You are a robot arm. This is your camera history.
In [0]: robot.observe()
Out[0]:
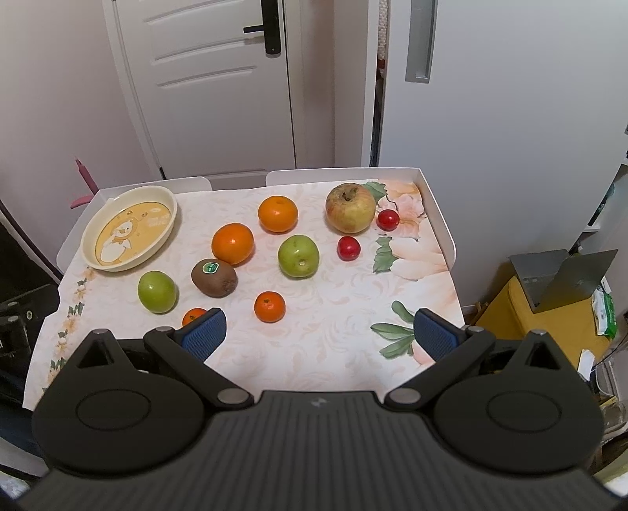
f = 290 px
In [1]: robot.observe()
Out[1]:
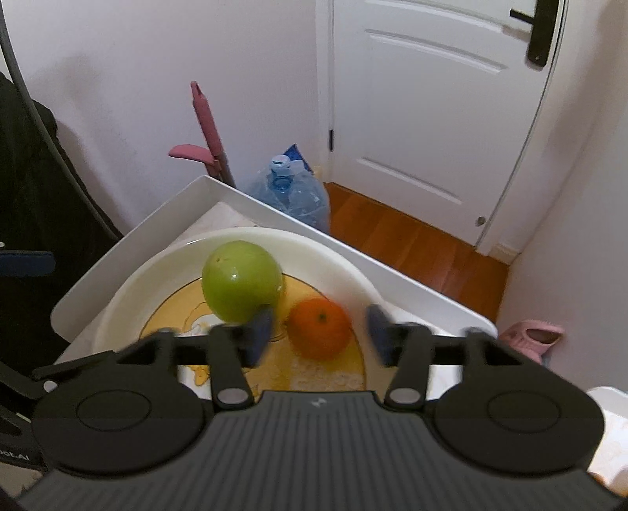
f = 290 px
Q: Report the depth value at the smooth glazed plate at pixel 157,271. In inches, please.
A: 8
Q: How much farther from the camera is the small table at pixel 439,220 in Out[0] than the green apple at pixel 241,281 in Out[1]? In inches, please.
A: 10
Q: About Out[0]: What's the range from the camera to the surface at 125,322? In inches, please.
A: 13
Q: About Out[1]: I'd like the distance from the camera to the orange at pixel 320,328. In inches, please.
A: 7
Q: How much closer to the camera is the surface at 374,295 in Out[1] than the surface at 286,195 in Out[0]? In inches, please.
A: 13
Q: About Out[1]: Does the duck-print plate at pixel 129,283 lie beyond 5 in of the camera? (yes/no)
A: yes
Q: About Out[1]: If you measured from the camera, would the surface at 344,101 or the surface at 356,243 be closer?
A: surface at 344,101
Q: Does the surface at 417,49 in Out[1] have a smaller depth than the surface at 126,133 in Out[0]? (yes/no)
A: yes
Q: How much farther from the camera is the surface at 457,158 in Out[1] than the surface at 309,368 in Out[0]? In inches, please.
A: 26
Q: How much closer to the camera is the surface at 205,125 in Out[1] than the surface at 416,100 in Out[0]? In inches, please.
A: 4
